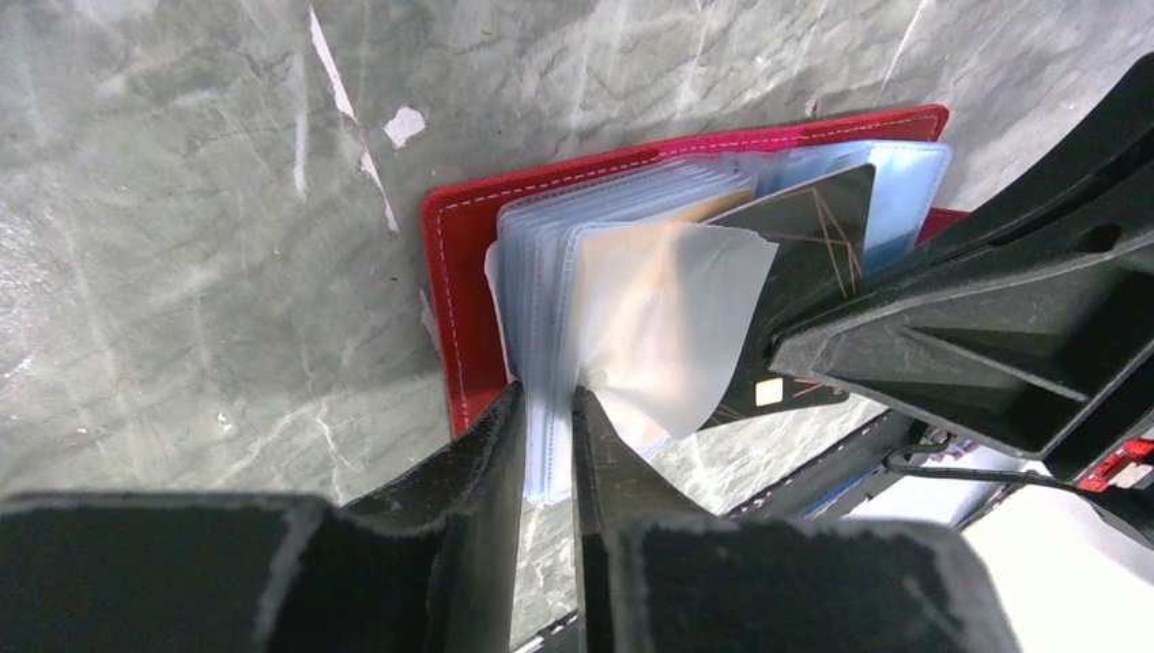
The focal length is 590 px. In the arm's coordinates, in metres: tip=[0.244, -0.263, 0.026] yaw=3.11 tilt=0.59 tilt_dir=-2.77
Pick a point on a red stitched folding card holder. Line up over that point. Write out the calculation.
Red stitched folding card holder: pixel (463, 272)
Spot straight below the gripper: (551, 398)
Gap right in the image ~ -0.014 m
Gap up in the image ~ 0.035 m
Image right, in the arm's axes = (cos(yaw), sin(yaw)) = (cos(3.11), sin(3.11)) = (-1.000, 0.032)
Image up, in the arm's axes = (-sin(yaw), cos(yaw)) = (-0.032, -1.000)
Move = gap right * image right + gap up * image up = -0.014 * (-1.000, 0.032) + 0.035 * (-0.032, -1.000) = (0.013, -0.035) m
Target = tip + move = (0.244, -0.263) + (0.013, -0.035) = (0.257, -0.298) m
Length of the move = sqrt(0.013**2 + (-0.035)**2) = 0.037 m
Lined up already (within 0.02 m)? 0.037 >= 0.02, so no
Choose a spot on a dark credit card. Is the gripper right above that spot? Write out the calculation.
Dark credit card: pixel (817, 225)
Spot straight below the gripper: (551, 398)
Gap right in the image ~ 0.071 m
Gap up in the image ~ 0.036 m
Image right, in the arm's axes = (cos(yaw), sin(yaw)) = (cos(3.11), sin(3.11)) = (-1.000, 0.032)
Image up, in the arm's axes = (-sin(yaw), cos(yaw)) = (-0.032, -1.000)
Move = gap right * image right + gap up * image up = 0.071 * (-1.000, 0.032) + 0.036 * (-0.032, -1.000) = (-0.072, -0.034) m
Target = tip + move = (0.244, -0.263) + (-0.072, -0.034) = (0.172, -0.297) m
Length of the move = sqrt((-0.072)**2 + (-0.034)**2) = 0.080 m
Lined up (within 0.02 m)? 0.080 >= 0.02, so no
